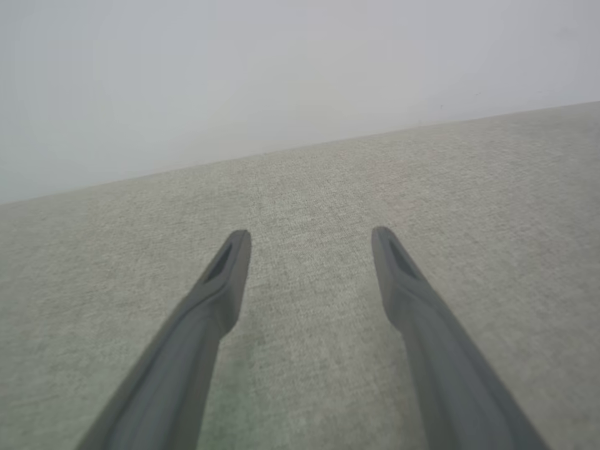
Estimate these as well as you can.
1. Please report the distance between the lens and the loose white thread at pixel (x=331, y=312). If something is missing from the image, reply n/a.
n/a
2. What's the camera depth reading for the pale wall at pixel (x=240, y=75)? If something is missing from the image, reply n/a.
33.3 centimeters
3. Guess how far the surface at (x=380, y=307) is from the lens.
11.9 centimeters
4. What's the spatial distance between the surface at (x=123, y=347) and the surface at (x=252, y=130)?
29.6 centimeters
